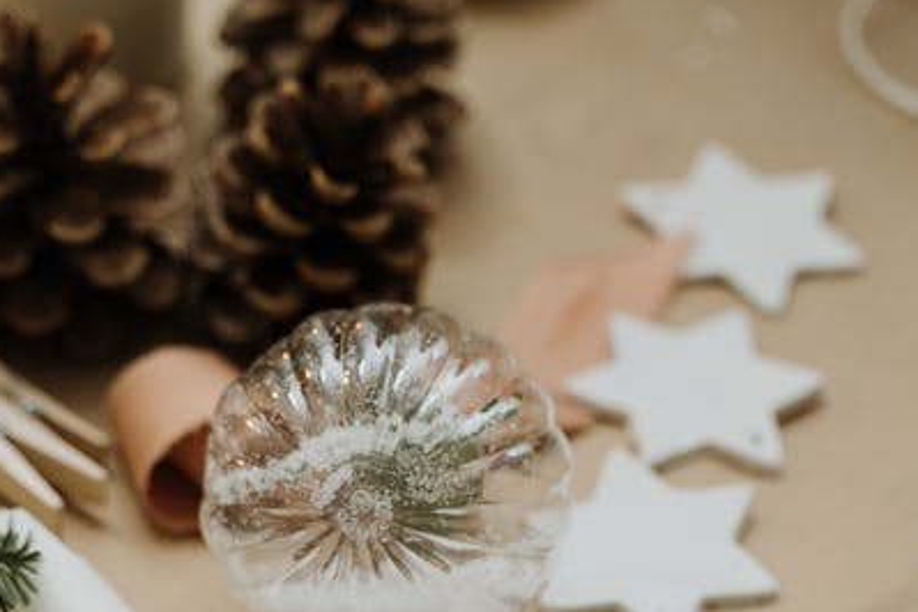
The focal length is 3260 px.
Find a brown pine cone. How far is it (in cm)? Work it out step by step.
Location: (51, 194)
Edge pixels: (19, 19), (70, 350)
Apparent size = √((70 − 19)² + (350 − 19)²) = 335 px
True size ≈ 8.3 cm
Depth = focal length × true size ÷ apparent size = 3260 × 8.3 ÷ 335 = 80.8 cm
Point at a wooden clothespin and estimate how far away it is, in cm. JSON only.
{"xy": [12, 435], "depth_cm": 78.5}
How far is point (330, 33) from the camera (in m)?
0.85
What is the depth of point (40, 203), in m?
0.81
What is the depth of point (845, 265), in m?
0.85
